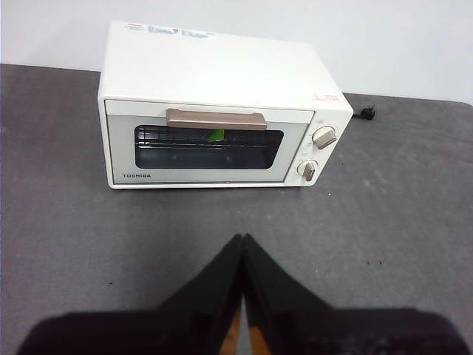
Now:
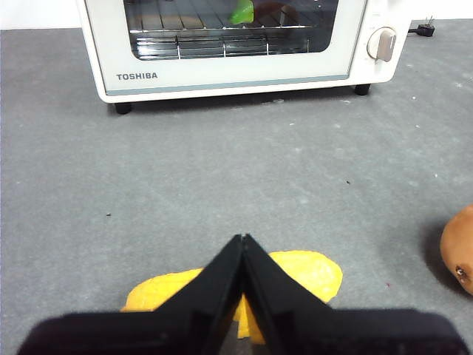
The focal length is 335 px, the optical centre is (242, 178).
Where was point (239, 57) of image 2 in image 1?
[209, 169]
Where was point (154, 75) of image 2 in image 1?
[148, 176]
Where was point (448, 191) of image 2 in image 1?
[320, 284]
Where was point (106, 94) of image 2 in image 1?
[114, 183]
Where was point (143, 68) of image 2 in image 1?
[141, 171]
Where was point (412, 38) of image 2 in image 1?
[354, 120]
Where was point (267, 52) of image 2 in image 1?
[229, 166]
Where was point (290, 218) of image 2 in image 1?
hidden
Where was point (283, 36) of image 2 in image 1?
[241, 156]
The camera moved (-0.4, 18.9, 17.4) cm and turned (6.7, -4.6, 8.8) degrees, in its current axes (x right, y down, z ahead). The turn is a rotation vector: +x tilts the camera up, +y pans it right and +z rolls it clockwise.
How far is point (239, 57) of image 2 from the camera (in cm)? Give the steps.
In image 1: (209, 169)
Lens distortion: small
With the camera's turn undone = (209, 169) rotated by (-6.7, 4.6, -8.8) degrees = (238, 211)
Shift in y = 211 - 57 = 154 px
Pixels from centre = 211 - 178 = 33 px
Depth = (focal length · move down - pixels from centre · move ahead) / shift = (335 · 18.9 - 33 · 17.4) / 154 = (6331.5 - 574.2) / 154 = 5757.3 / 154 = 37.4 cm
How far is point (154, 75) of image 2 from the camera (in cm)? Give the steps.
In image 1: (148, 176)
Lens distortion: small
With the camera's turn undone = (148, 176) rotated by (-6.7, 4.6, -8.8) degrees = (179, 227)
Shift in y = 227 - 75 = 152 px
Pixels from centre = 227 - 178 = 49 px
Depth = (focal length · move down - pixels from centre · move ahead) / shift = (335 · 18.9 - 49 · 17.4) / 152 = (6331.5 - 852.6) / 152 = 5478.9 / 152 = 36.0 cm
